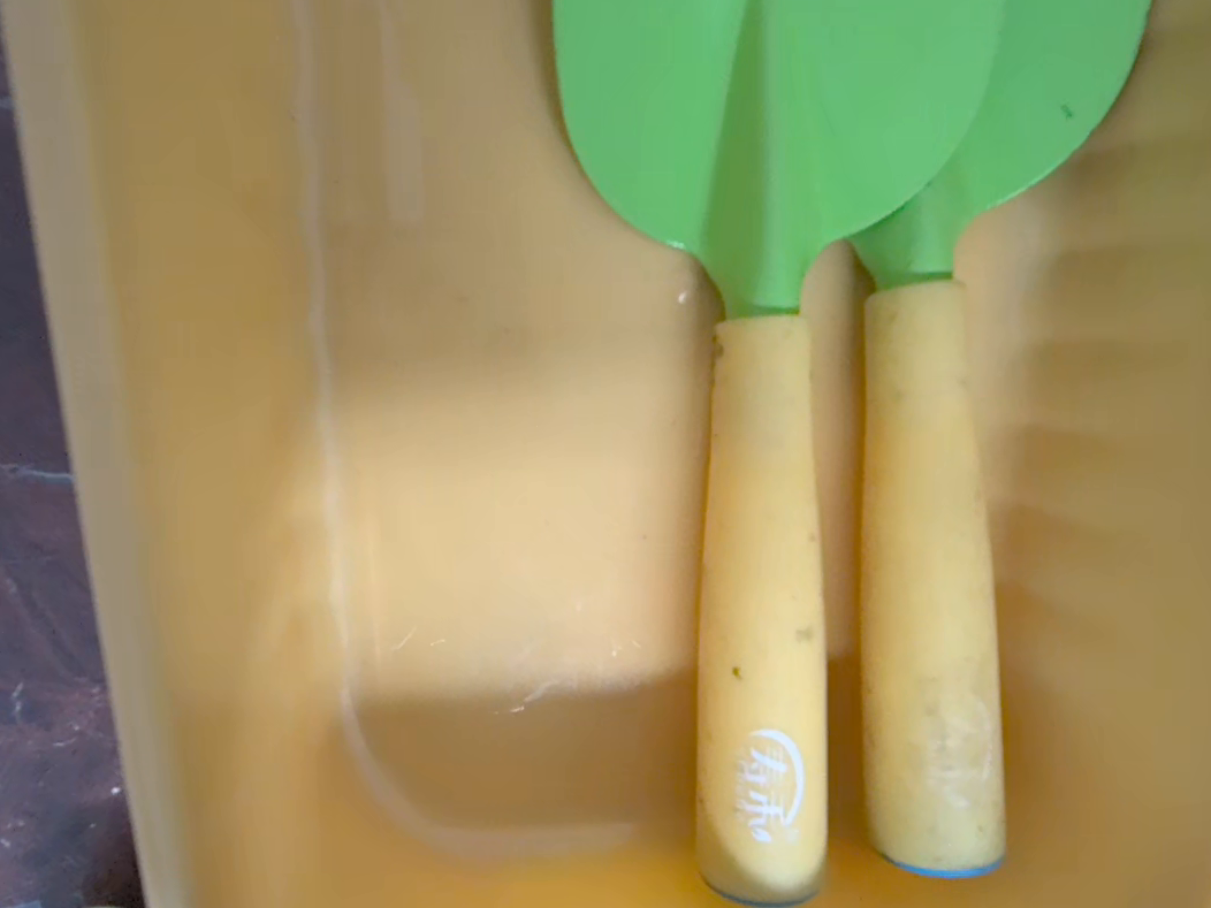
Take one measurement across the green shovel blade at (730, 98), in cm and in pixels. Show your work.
Physical size ≈ 6.9 cm
Edge pixels: (562, 98), (980, 98)
Size in pixels = 980 - 562 = 418 px
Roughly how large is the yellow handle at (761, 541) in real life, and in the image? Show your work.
Physical size ≈ 9.9 cm
Edge pixels: (761, 318), (761, 903)
Size in pixels = 903 - 318 = 585 px
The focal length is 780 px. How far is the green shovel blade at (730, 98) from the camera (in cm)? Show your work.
Depth = focal length × physical size / size in pixels = 780 × 6.9 / 418 = 12.9 cm
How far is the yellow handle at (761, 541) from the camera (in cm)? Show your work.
Depth = focal length × physical size / size in pixels = 780 × 9.9 / 585 = 13.2 cm
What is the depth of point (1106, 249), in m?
0.137
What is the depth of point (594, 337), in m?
0.144
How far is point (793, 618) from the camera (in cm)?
13.6
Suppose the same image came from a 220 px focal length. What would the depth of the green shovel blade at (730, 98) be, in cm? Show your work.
Depth = focal length × physical size / size in pixels = 220 × 6.9 / 418 = 3.6 cm
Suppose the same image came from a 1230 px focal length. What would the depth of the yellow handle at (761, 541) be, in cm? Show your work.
Depth = focal length × physical size / size in pixels = 1230 × 9.9 / 585 = 20.8 cm
